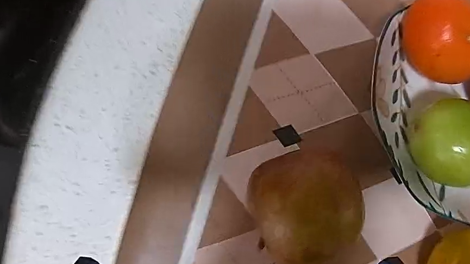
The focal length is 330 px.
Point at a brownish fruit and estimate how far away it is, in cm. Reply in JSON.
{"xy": [305, 201], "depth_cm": 14.6}
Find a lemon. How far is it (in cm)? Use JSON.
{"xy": [468, 263], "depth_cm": 15.4}
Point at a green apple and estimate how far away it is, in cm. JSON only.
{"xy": [453, 135], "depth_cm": 15.3}
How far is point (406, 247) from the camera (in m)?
0.20
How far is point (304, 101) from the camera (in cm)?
21.2
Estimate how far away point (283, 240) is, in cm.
15.1
